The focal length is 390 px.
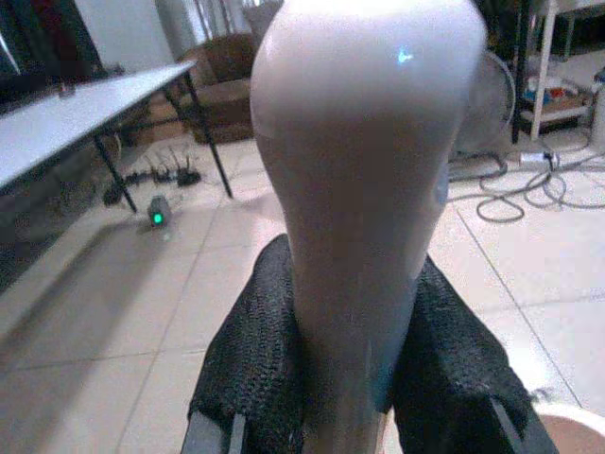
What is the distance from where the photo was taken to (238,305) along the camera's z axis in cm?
7.0

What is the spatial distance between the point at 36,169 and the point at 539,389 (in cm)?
110.8

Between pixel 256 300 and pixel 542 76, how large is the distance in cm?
188.3

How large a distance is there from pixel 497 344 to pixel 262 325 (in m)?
0.04

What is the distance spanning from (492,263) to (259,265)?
3.978 feet

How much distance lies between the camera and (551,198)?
134.4cm

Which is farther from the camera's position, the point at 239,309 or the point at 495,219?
the point at 495,219

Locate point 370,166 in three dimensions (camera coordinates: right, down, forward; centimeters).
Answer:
(1.0, -0.9, 5.7)

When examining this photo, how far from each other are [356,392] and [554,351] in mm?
1030

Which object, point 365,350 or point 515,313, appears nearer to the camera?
point 365,350

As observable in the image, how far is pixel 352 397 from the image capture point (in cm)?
6.6

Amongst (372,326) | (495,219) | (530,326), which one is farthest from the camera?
(495,219)

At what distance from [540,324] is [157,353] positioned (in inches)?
40.72

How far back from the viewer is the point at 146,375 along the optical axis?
1.07 meters

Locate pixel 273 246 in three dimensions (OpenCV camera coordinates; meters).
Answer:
(-0.007, 0.003, 0.081)

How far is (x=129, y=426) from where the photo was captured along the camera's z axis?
37.28 inches

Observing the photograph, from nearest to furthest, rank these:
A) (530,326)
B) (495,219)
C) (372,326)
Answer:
(372,326) < (530,326) < (495,219)

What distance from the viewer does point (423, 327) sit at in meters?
0.07

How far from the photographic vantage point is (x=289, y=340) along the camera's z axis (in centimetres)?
6.2

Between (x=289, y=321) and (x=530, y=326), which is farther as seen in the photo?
(x=530, y=326)

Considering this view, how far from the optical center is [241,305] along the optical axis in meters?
0.07

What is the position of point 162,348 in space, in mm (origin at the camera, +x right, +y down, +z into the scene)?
(-423, 351, 1142)

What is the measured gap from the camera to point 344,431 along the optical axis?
7.3cm
